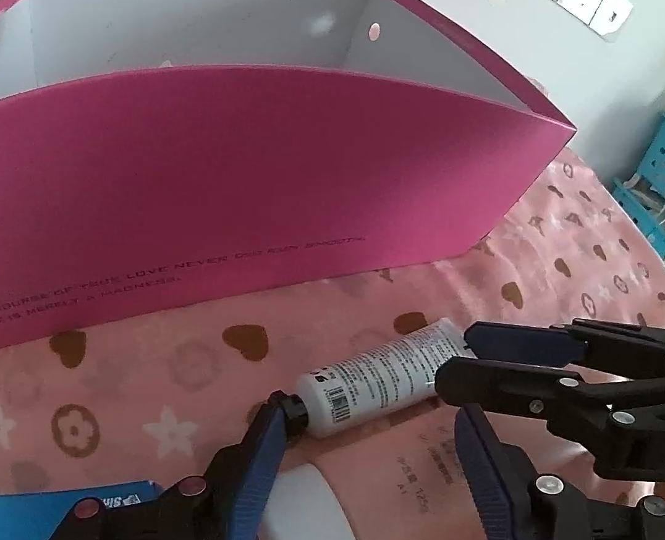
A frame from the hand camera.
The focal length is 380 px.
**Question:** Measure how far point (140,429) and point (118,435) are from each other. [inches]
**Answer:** 0.4 inches

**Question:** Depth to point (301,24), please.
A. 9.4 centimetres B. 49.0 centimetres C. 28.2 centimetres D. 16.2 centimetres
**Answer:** C

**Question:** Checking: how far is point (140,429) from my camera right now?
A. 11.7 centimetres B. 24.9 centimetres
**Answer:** A

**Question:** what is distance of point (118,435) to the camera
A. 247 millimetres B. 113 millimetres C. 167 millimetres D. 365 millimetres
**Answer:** B

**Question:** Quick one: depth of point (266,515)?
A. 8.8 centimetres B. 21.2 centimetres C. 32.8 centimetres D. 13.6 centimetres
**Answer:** A

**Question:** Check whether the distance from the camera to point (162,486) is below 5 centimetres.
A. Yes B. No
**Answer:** B

